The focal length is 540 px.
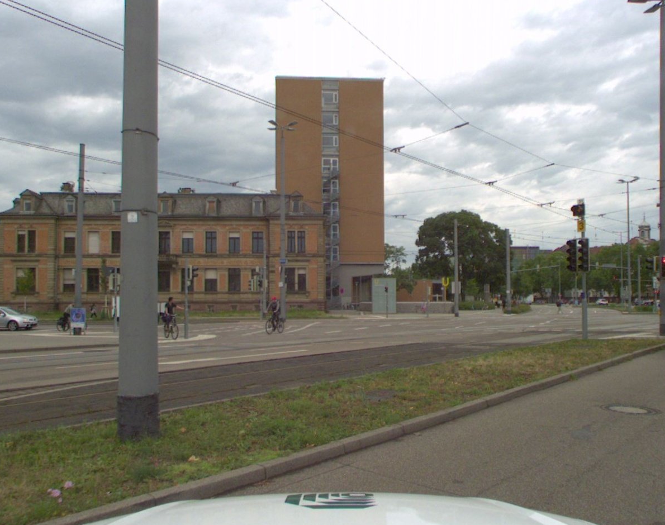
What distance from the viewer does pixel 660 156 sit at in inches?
879

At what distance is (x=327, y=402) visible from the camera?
7024mm

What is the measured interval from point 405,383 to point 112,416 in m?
4.55

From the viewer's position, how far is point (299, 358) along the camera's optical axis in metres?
13.6

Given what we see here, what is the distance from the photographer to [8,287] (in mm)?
57882

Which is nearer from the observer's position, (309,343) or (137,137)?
(137,137)

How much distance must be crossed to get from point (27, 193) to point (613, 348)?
63.8 metres

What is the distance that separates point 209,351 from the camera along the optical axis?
54.7 feet

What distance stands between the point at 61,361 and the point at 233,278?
53.7 m

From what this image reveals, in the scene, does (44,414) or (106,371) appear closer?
(44,414)

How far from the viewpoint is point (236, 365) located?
12.0 metres

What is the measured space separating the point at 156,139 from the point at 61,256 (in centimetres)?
6057

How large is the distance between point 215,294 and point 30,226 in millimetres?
21216

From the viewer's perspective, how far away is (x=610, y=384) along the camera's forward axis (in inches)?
365

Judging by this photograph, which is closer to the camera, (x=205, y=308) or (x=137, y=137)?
(x=137, y=137)

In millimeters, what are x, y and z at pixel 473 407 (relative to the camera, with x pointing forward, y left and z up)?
(7186, -1870, -1919)

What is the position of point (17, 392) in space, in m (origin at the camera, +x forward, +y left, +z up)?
(8.45, 5.04, -2.06)

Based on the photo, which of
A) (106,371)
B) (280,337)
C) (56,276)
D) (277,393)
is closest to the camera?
(277,393)

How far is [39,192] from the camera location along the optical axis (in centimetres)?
6225

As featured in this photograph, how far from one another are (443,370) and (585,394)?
2.72 m

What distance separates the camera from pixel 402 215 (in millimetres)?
26163

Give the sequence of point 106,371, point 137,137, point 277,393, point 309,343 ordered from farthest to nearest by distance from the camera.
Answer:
point 309,343 > point 106,371 > point 277,393 > point 137,137

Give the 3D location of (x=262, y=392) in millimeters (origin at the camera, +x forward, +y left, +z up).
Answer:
(7835, 1041, -1884)
